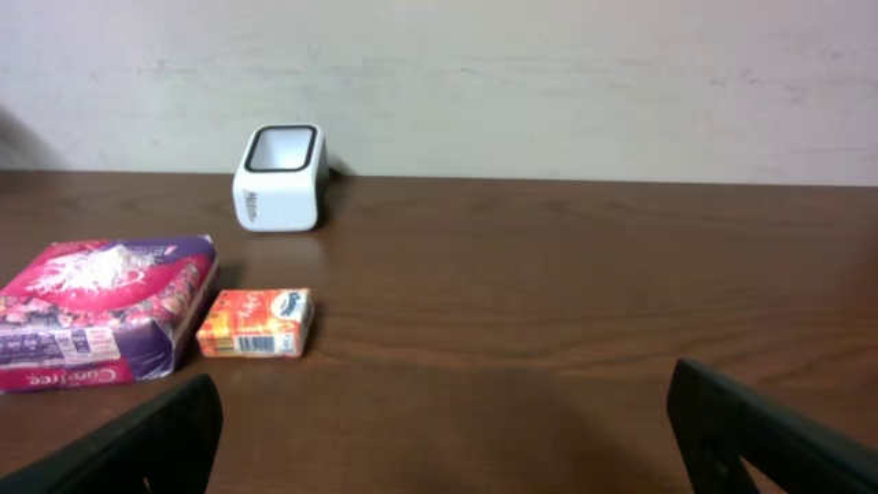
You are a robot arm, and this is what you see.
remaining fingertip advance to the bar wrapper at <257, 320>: 0.192 metres
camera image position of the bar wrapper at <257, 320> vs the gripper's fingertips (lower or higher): Higher
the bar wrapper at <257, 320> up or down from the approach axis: Down
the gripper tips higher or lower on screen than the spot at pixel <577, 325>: Lower
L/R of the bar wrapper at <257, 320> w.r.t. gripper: Left
